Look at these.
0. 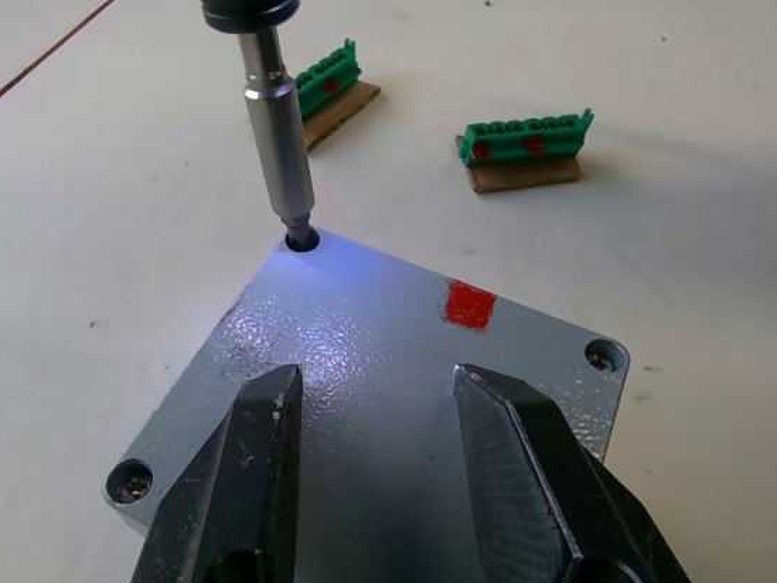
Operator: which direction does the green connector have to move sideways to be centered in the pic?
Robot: left
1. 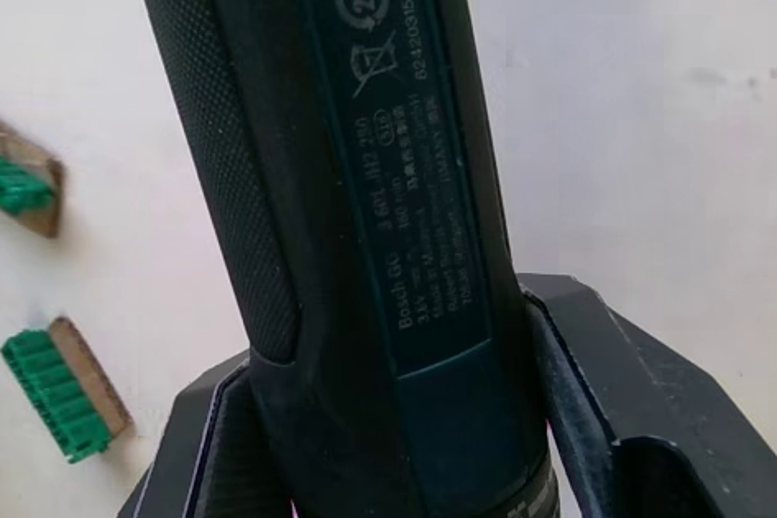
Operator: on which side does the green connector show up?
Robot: left
